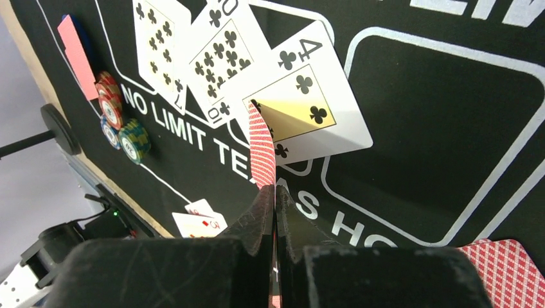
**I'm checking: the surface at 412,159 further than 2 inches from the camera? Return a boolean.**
true

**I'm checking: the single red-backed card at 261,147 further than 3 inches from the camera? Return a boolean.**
true

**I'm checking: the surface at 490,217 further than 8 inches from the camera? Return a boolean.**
false

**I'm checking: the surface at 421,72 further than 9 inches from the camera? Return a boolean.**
false

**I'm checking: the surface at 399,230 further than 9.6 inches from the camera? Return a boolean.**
false

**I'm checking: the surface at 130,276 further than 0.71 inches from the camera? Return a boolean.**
true

